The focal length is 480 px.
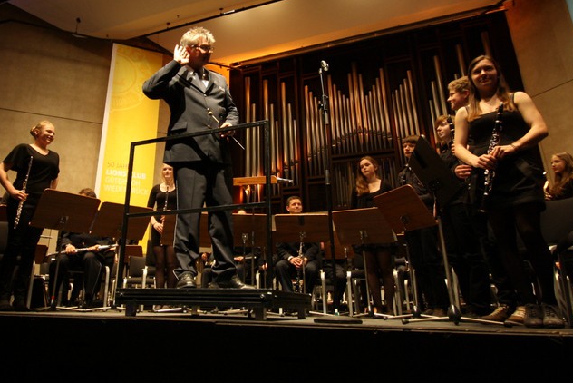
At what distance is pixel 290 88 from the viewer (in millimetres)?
8175

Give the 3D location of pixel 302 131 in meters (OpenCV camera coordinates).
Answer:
(0.24, -0.98, 7.83)

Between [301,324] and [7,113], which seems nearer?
[301,324]

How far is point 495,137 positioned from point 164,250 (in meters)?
3.38

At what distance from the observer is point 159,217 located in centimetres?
484

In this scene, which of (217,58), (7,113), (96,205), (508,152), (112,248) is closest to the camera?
(508,152)

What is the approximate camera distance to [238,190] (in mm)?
7654

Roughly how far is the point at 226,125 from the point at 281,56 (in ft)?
20.3

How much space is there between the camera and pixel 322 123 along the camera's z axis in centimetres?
774

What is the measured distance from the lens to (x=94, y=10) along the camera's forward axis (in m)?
6.86

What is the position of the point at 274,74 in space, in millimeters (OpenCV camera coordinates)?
(-226, -2042, 8314)

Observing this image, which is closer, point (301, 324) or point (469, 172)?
point (301, 324)

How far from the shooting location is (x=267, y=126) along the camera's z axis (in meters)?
2.17

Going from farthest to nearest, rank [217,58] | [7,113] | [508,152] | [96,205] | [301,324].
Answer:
[217,58] → [7,113] → [96,205] → [508,152] → [301,324]

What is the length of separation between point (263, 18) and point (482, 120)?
550 cm

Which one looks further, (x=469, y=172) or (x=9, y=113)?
(x=9, y=113)

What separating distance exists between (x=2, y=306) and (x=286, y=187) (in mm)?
4971

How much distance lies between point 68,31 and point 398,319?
271 inches

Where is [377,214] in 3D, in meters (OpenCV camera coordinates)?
(0.64, 0.16, 3.65)

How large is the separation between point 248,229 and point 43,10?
545cm

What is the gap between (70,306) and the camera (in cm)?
469

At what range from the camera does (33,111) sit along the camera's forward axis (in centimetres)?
701

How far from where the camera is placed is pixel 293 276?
5.52m
